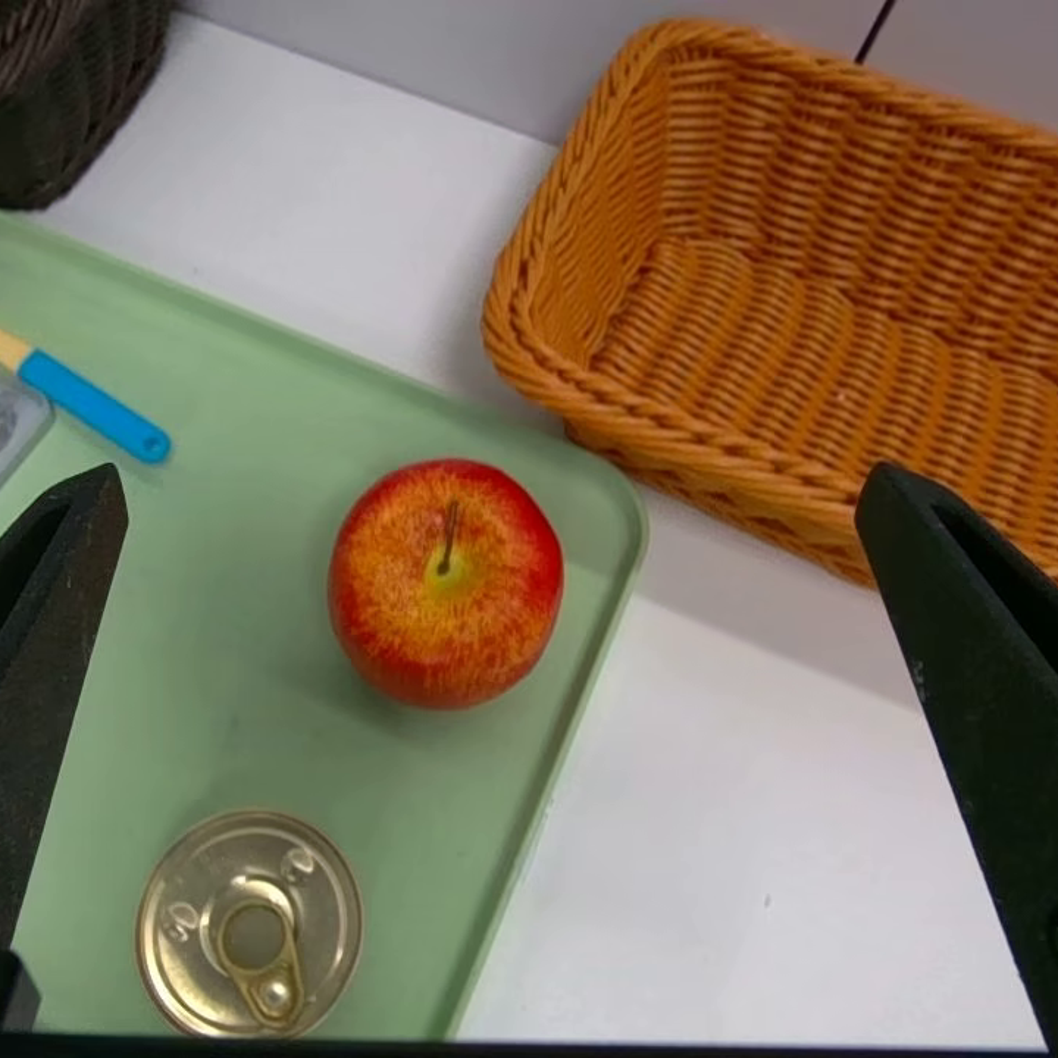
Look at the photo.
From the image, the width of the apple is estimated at 7.3 centimeters.
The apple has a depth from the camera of 29.4 centimeters.
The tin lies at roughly 27.9 centimeters from the camera.
